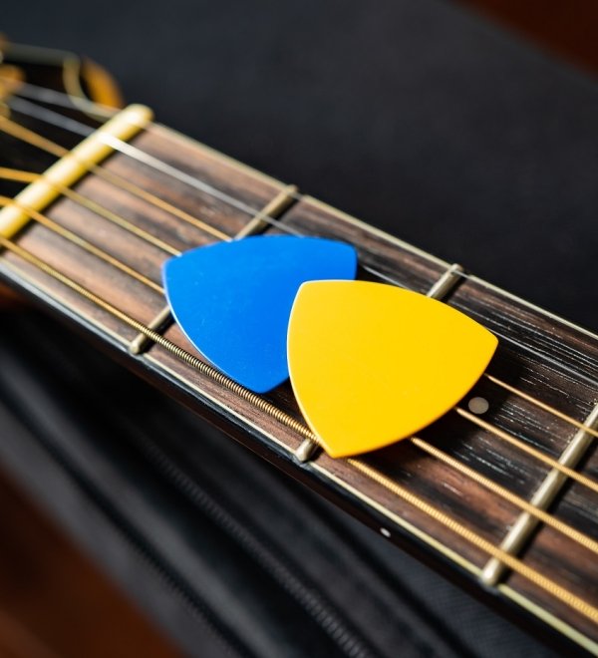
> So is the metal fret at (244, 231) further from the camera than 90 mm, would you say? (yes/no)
yes
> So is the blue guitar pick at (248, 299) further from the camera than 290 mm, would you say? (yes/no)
no
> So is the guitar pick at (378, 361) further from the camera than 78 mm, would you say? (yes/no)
yes
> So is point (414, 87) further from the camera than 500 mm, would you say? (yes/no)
no
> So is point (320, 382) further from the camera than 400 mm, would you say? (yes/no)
no
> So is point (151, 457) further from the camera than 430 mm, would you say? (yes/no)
no
